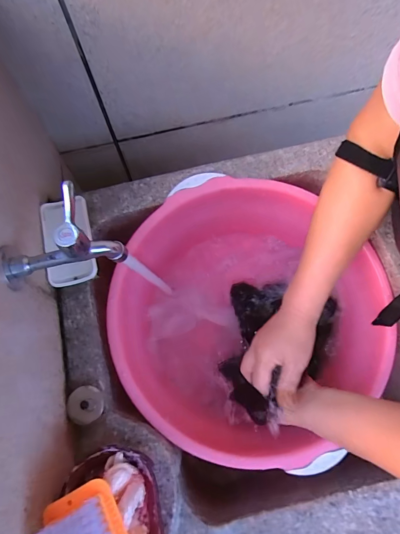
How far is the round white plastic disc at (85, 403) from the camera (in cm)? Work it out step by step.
Opposite edges: (85, 385), (85, 425)
Physical size ≈ 5.2 cm
Size in pixels = 425 − 385 = 40 px
Focal length ≈ 310 px
Distance = focal length × physical size ÷ size in pixels = 310 × 5.2 ÷ 40 = 40.3 cm
